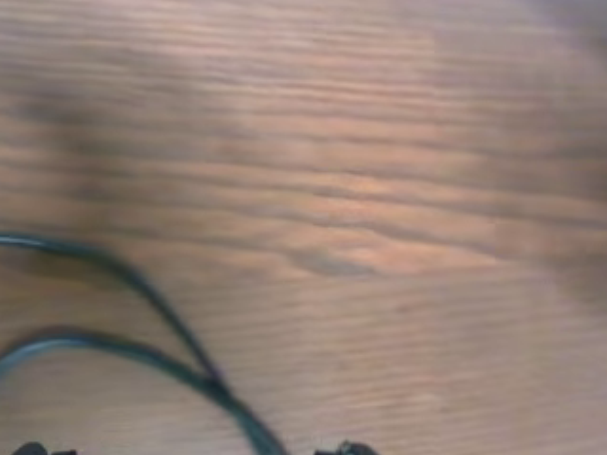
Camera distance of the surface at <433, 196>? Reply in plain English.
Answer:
Around 29.2cm.
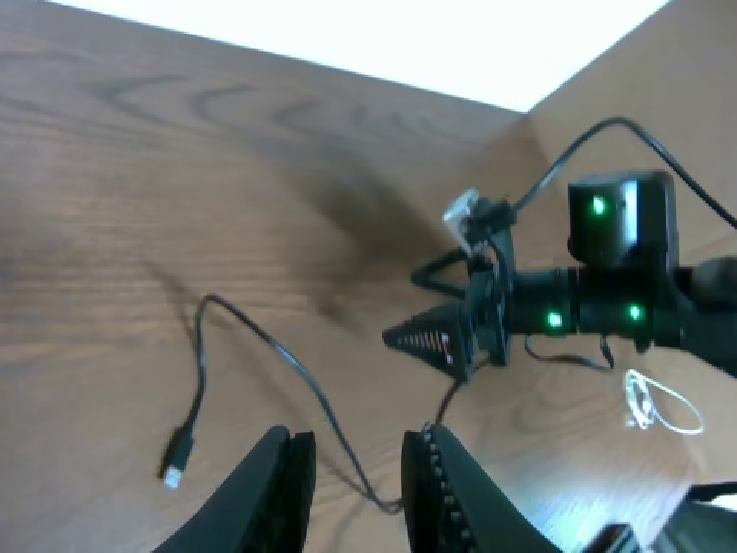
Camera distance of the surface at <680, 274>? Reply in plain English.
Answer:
Around 37.3cm.
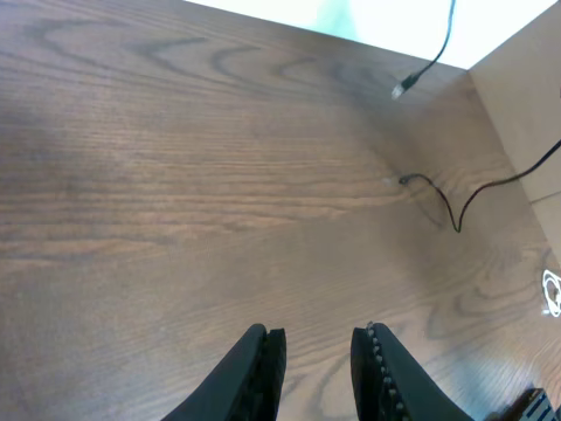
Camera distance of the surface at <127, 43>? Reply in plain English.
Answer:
Around 48.0cm.
